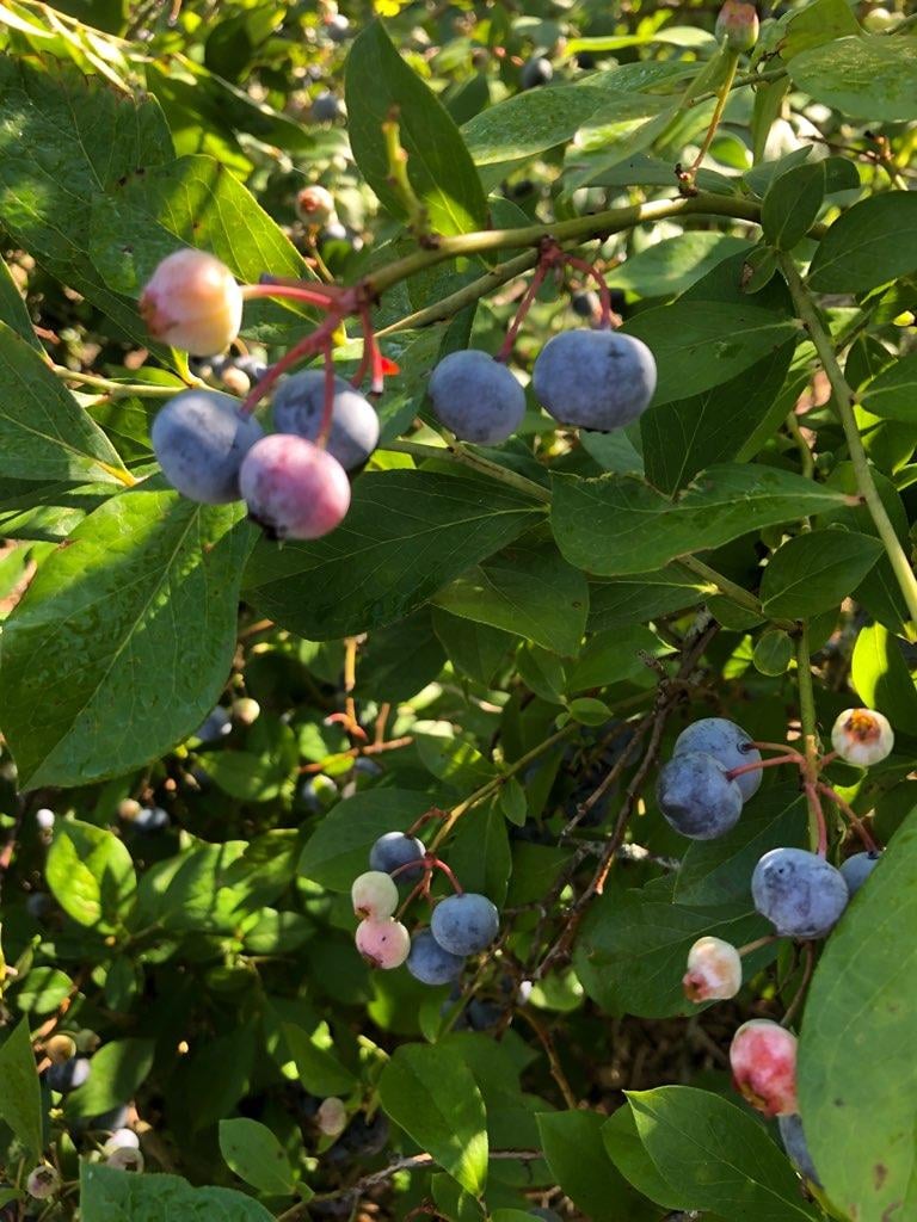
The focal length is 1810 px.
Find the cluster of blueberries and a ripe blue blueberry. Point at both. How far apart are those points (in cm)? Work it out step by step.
Cluster of blueberries: at (297, 445), depth ≈ 21.0 cm
Ripe blue blueberry: at (595, 378), depth ≈ 23.2 cm
Difference in the image plane ≈ 3.8 cm
Depth difference = 23.2 - 21.0 = 2.2 cm
Total distance = √(difference in the image plane² + depth difference²) = √(3.8² + 2.2²) = 4.4 cm
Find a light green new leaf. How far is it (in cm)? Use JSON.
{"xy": [439, 1110], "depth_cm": 32.5}
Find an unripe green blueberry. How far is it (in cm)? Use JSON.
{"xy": [192, 303], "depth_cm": 21.5}
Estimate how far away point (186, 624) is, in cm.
25.2
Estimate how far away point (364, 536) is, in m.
0.30
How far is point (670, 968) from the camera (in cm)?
29.5
